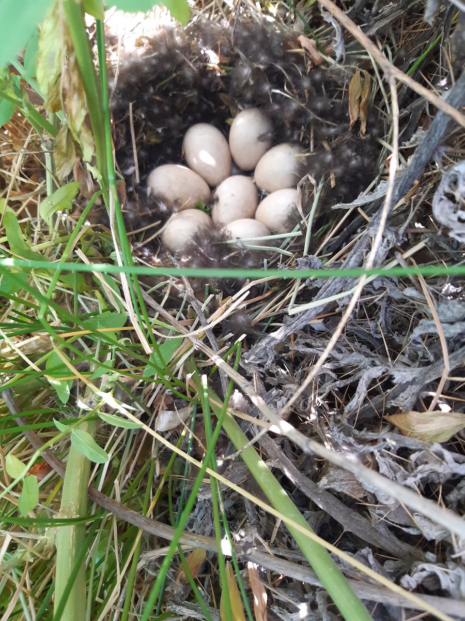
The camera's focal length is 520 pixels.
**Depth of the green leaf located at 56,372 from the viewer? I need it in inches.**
13.2 inches.

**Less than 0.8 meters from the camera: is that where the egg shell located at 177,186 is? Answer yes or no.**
Yes.

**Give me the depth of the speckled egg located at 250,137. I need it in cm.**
45.4 centimeters.

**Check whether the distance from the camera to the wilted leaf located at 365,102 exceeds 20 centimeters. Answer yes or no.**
Yes.

